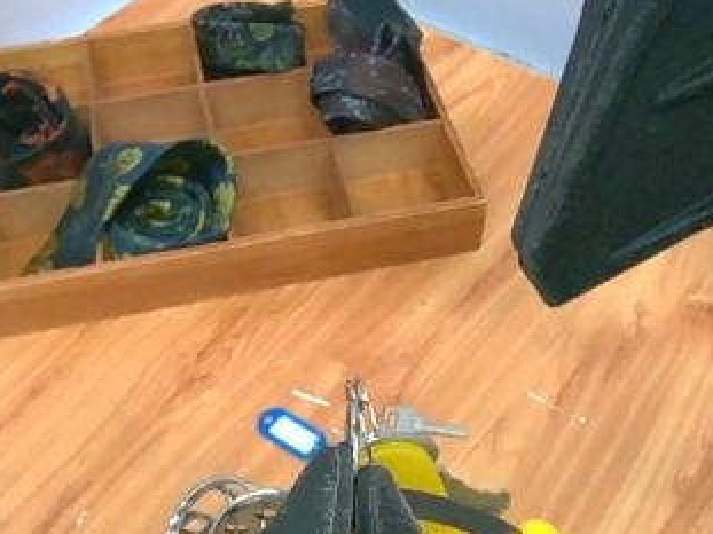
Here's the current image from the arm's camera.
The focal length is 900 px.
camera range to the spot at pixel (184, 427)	21.9 inches
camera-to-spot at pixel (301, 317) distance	24.1 inches
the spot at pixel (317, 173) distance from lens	26.6 inches
